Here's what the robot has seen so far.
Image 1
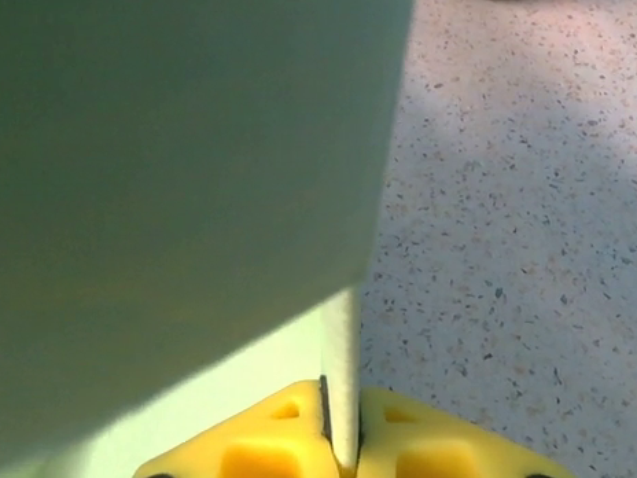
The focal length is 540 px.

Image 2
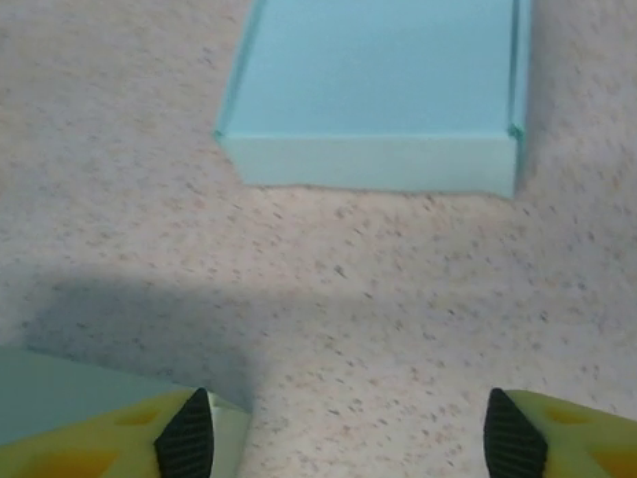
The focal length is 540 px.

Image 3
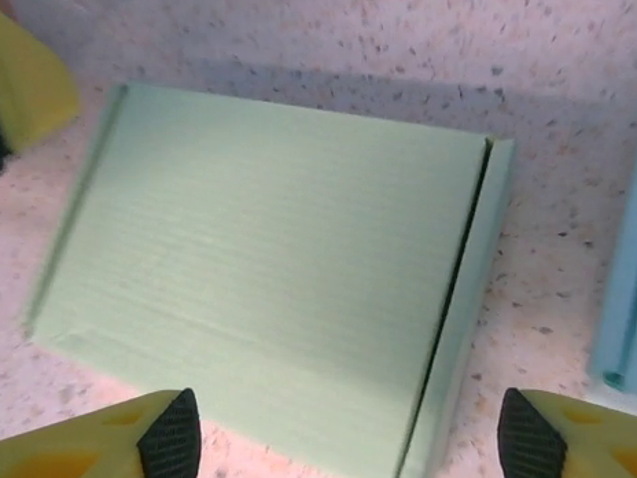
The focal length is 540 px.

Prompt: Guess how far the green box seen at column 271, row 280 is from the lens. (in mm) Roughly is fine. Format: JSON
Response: {"answer_mm": 166}

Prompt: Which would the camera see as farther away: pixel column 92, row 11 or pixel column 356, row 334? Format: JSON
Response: {"answer": "pixel column 92, row 11"}

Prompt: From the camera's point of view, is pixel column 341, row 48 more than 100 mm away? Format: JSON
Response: {"answer": true}

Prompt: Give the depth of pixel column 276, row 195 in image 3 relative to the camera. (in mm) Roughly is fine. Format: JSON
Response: {"answer_mm": 173}

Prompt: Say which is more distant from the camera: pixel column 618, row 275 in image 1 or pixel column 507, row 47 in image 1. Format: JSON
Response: {"answer": "pixel column 507, row 47 in image 1"}

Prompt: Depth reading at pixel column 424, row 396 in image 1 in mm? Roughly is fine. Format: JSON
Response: {"answer_mm": 206}

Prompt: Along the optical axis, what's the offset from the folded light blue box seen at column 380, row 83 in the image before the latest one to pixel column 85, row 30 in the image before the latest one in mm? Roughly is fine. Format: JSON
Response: {"answer_mm": 157}

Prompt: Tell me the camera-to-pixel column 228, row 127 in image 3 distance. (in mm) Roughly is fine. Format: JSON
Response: {"answer_mm": 188}

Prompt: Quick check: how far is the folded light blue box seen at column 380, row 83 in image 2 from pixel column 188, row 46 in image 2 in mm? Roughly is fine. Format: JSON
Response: {"answer_mm": 178}

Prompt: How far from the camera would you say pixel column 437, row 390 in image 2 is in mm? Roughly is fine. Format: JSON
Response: {"answer_mm": 237}

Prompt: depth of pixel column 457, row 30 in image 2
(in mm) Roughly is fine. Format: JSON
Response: {"answer_mm": 256}

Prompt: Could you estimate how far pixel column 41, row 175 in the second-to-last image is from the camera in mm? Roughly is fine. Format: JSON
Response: {"answer_mm": 366}

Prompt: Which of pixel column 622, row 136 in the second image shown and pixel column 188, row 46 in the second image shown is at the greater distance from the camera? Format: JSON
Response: {"answer": "pixel column 188, row 46 in the second image shown"}

